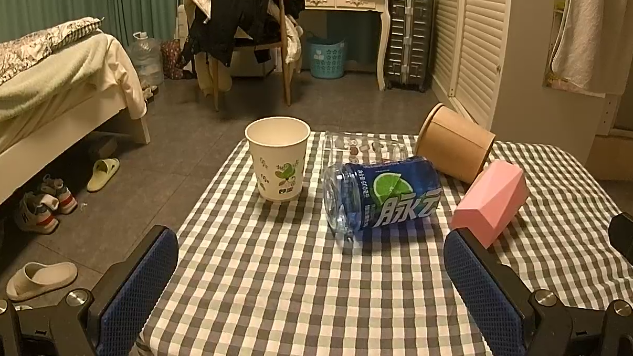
To get to the pink faceted box at column 491, row 203 in this view, which way must the white paper cup slide, left or right? Right.
The location of the blue plastic bottle at column 383, row 196: how do I move the pink faceted box at column 491, row 203 there, using the camera's left/right, up/down and forward/back? [cm] Left 10.5 centimeters, up 1.0 centimeters, forward 1.8 centimeters.
Toward which side of the image, left or right, must the brown paper tub at column 454, row 148 move to be horizontally centred? Left.
Is the width of the white paper cup shorter than 3.6 centimeters? (Y/N) N.
Image-space vertical direction of the brown paper tub at column 454, row 148 relative to the pink faceted box at column 491, row 203: up or down? Up.
